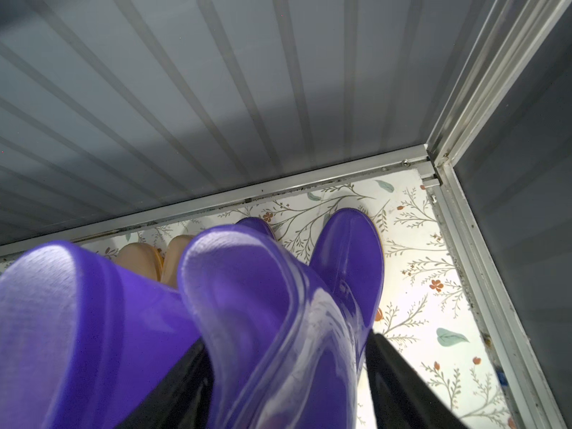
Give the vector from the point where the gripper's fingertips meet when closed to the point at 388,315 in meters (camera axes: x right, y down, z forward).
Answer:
(0.123, 0.068, 0.200)

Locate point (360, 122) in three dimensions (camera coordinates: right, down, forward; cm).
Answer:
(10.0, -11.6, 31.9)

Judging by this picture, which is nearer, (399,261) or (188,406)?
(188,406)

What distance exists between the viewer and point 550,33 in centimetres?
19.1

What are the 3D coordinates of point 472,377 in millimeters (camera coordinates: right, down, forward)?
(204, 166, 259)

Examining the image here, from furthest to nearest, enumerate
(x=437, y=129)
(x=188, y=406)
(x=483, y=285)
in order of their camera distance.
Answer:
1. (x=437, y=129)
2. (x=483, y=285)
3. (x=188, y=406)

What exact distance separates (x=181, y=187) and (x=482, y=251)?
459mm

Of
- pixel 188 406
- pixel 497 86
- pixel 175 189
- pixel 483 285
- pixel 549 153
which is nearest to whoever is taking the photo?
pixel 188 406

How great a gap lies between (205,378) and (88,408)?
3.7 cm

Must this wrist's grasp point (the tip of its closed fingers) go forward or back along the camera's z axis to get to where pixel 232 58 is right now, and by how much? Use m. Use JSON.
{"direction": "forward", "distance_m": 0.128}

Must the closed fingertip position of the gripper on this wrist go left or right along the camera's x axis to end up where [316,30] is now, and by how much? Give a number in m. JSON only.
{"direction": "right", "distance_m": 0.024}

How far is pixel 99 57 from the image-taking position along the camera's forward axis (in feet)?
0.695

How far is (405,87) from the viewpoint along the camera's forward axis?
0.276 metres

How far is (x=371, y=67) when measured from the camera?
247mm

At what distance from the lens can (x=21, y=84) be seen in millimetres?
226

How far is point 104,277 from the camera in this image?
97 millimetres

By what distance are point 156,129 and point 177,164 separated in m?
0.067

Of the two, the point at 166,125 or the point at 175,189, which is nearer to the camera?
the point at 166,125

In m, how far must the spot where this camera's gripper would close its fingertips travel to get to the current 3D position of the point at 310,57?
0.236

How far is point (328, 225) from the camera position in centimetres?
33.1

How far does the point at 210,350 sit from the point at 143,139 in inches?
11.82

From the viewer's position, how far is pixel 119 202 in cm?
42.8

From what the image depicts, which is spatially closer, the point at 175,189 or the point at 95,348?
the point at 95,348

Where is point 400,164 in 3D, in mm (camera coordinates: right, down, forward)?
(182, -75, 375)

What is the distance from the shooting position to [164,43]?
207 millimetres

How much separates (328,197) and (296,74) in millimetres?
172

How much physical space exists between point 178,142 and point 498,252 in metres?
0.442
